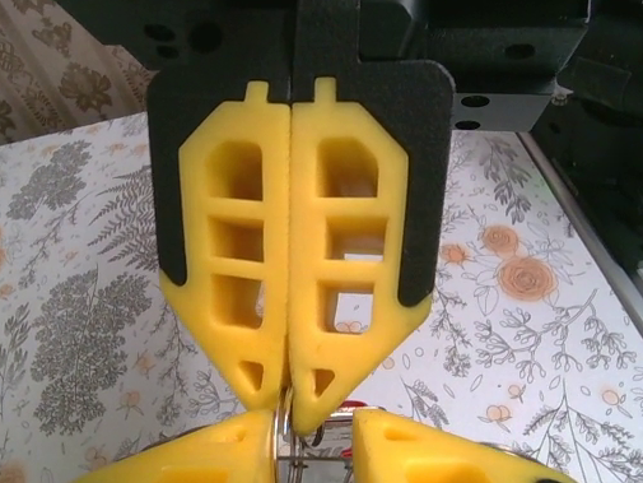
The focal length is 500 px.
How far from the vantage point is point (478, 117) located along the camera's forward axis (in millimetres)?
129

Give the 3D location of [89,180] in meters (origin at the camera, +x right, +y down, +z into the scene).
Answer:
(-0.257, -0.068, 0.542)

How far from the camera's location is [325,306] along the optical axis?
0.316 ft

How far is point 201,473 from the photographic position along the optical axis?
2.78 inches

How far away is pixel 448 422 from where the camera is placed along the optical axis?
1.015 ft

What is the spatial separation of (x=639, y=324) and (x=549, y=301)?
0.056m

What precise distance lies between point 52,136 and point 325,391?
64.6 cm

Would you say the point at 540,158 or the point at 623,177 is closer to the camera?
the point at 623,177

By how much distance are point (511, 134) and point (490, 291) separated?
18.3 centimetres

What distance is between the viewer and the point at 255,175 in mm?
97

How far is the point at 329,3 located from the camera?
0.260 ft

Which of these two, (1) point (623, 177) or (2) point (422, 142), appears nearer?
(2) point (422, 142)

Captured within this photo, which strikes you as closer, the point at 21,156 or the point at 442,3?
the point at 442,3

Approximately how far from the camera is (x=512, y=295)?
36.1 cm

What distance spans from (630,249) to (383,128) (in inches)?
13.90

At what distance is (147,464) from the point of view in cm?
6.9

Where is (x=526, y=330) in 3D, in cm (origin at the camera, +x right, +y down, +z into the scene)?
(14.0, 6.1, 34.1)
